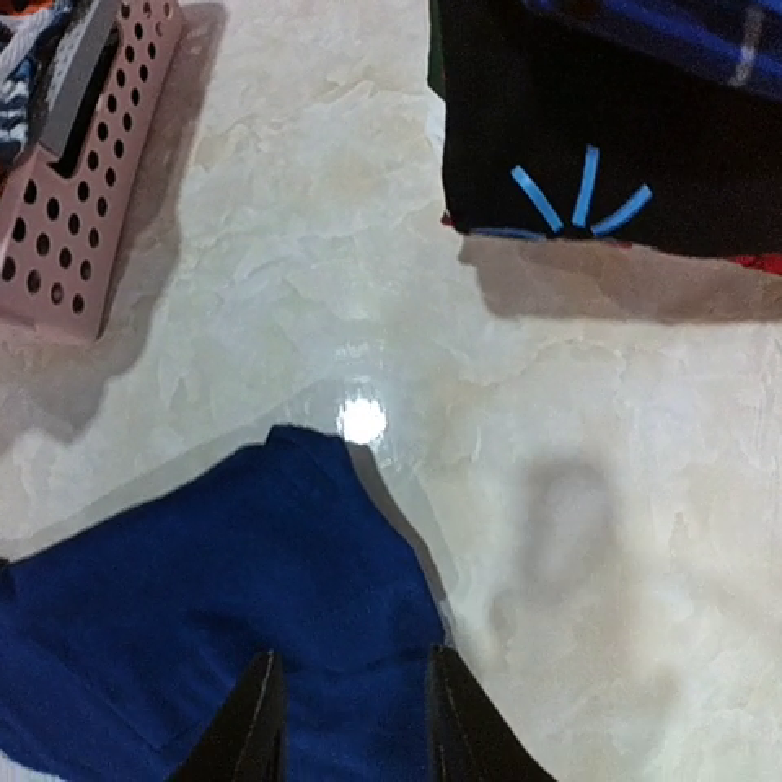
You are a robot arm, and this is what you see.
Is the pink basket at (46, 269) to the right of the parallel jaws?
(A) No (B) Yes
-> A
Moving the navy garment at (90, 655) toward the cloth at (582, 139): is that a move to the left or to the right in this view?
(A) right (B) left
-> A
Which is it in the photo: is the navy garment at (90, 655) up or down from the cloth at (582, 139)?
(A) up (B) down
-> B
